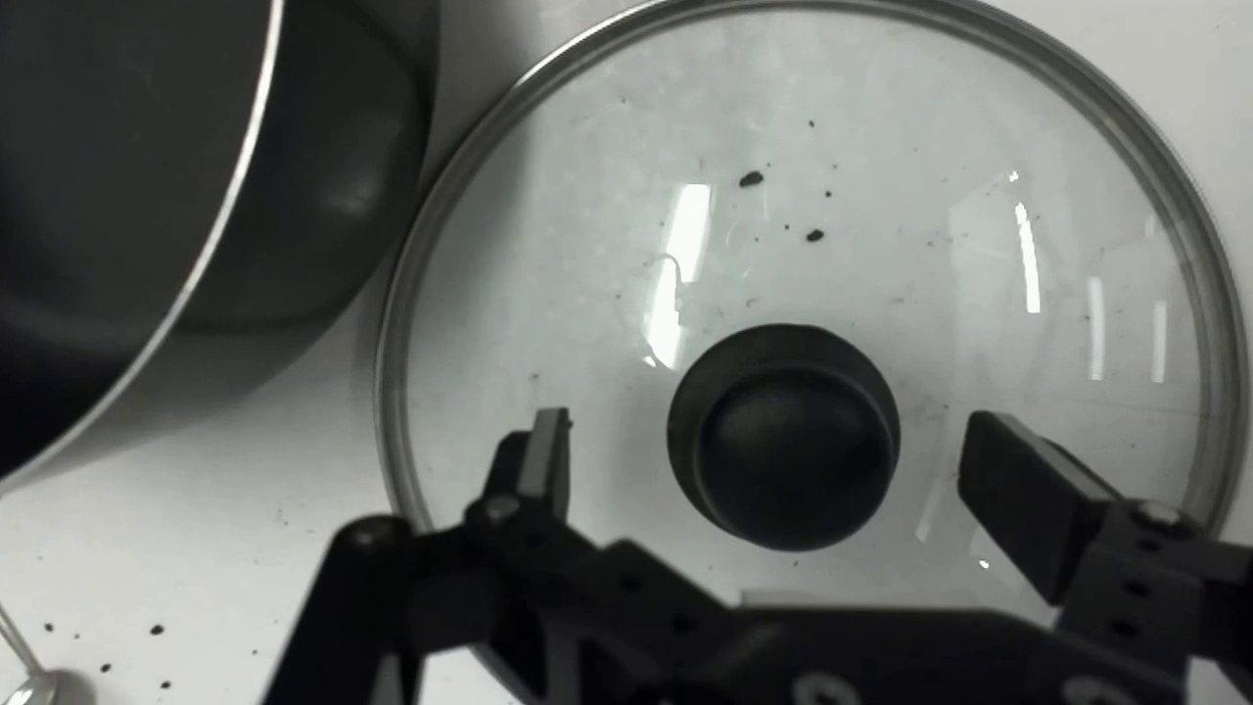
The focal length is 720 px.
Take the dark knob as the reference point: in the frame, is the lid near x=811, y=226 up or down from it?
up

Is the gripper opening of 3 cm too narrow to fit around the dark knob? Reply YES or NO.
YES

